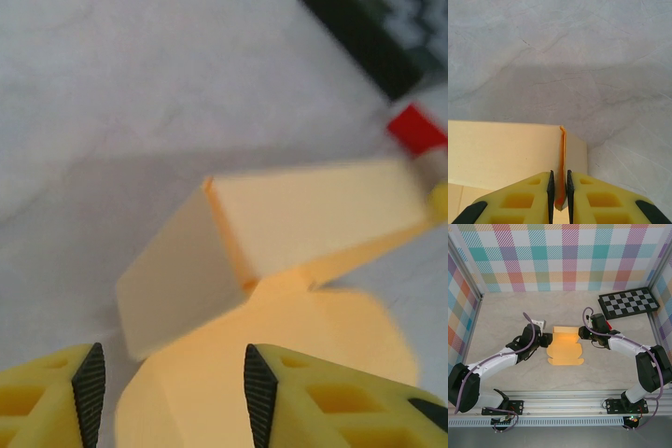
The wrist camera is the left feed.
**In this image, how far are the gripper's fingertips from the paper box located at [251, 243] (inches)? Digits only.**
2.0

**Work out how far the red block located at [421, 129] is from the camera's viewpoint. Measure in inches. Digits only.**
14.0

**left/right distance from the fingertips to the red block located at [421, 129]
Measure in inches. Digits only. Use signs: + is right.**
9.7

